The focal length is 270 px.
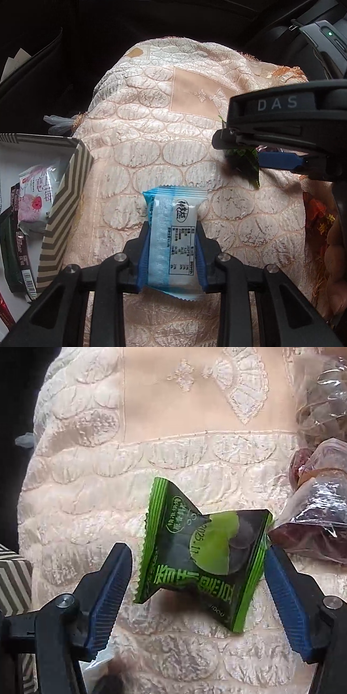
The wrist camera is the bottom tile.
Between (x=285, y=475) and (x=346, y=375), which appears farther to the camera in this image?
(x=285, y=475)

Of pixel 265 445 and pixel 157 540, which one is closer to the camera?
pixel 157 540

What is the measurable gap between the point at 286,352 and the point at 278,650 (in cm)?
20.4

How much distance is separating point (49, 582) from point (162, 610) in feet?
0.313

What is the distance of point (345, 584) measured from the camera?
10.4 centimetres

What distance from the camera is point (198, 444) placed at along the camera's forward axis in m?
0.176

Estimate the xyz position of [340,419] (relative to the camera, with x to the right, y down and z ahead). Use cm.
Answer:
(9.4, -5.5, 12.1)

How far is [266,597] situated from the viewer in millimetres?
122

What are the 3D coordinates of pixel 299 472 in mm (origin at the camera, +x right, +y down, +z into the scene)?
(69, -25, 133)

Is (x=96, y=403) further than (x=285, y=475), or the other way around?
(x=96, y=403)

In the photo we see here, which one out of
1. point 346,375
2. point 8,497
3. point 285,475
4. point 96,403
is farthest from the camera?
point 8,497

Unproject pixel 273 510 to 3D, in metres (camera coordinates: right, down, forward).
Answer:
(0.057, -0.005, 0.147)

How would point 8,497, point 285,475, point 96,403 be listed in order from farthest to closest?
point 8,497
point 96,403
point 285,475

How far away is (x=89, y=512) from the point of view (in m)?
0.186

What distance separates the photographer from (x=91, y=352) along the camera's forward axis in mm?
192

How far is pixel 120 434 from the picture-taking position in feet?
0.638

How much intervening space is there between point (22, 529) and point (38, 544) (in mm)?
41

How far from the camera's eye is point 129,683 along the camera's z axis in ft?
0.470

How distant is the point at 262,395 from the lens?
0.170m

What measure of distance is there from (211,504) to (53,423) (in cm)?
15.6

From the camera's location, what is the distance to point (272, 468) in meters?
0.162

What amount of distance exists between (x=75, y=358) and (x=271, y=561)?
23.6 centimetres

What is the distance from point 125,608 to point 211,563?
0.067 meters
